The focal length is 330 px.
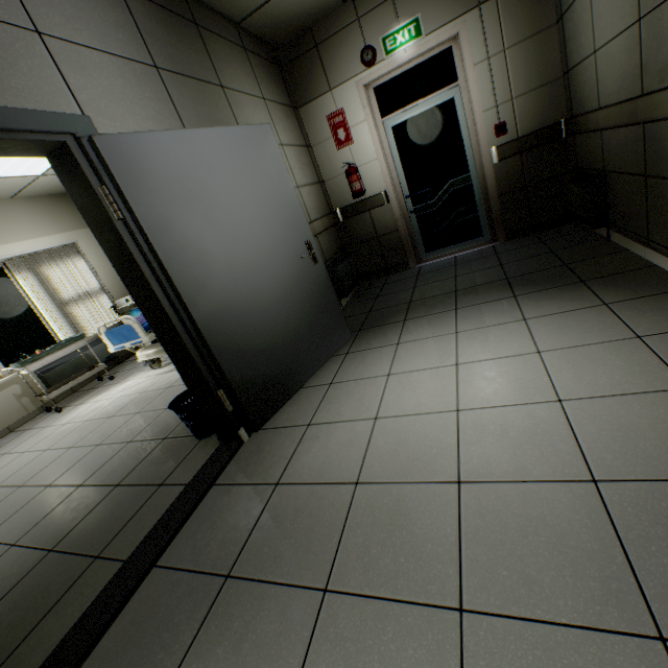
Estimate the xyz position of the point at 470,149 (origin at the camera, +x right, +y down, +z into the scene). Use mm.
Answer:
(1776, -2402, 4355)

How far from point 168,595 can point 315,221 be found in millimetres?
3814

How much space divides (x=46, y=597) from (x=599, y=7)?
17.7ft

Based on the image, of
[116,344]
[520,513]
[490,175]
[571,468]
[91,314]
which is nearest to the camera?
[520,513]

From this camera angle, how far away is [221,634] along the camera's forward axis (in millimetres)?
1284

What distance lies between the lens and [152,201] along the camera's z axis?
1.98 metres

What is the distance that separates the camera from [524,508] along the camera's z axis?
129 centimetres

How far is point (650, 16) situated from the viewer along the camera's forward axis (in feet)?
6.68

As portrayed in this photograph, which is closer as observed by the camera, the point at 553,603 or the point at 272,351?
the point at 553,603

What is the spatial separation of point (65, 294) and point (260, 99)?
199 inches

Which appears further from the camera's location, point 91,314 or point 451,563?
point 91,314

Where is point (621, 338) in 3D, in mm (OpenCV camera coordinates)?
(1685, 28, 1957)

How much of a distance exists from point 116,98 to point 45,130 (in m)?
0.63

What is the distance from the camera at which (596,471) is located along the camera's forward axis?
1318mm

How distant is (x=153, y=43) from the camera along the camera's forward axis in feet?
7.98

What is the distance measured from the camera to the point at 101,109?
6.42 ft

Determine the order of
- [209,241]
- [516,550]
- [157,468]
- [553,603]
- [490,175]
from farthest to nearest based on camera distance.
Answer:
1. [490,175]
2. [157,468]
3. [209,241]
4. [516,550]
5. [553,603]

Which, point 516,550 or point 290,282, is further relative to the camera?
point 290,282

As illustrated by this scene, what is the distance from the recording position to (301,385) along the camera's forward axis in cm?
282

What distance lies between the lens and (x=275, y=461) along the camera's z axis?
2107 millimetres

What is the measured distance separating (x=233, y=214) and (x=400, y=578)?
234 centimetres

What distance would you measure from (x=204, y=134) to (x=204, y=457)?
89.7 inches

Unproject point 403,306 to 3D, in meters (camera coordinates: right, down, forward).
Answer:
(0.78, -0.31, 3.76)
